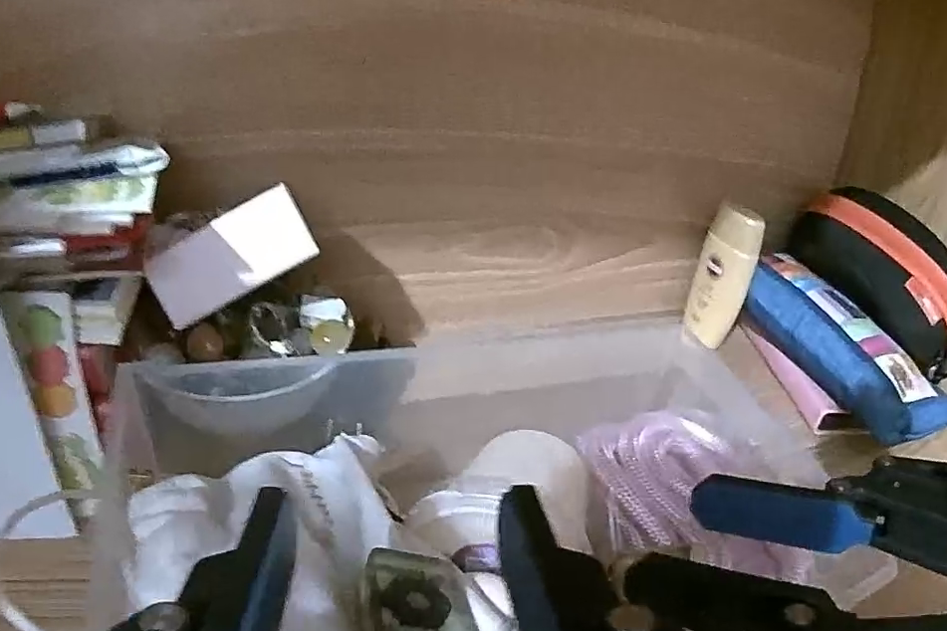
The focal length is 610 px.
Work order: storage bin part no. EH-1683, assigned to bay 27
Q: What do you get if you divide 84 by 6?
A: Dividing 84 by 6 gives 14.
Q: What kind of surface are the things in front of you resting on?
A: They are on a wooden surface with a wood-grain panel behind it.
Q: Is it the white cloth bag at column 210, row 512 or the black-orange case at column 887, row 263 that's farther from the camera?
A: The black-orange case.
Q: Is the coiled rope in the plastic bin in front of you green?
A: No, it's light purple.
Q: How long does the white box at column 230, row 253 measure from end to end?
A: close to 7 cm
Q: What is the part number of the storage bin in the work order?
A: EH-1683
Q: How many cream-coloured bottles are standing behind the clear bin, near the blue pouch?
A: Just one
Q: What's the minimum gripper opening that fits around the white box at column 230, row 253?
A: It's about 3 cm across.
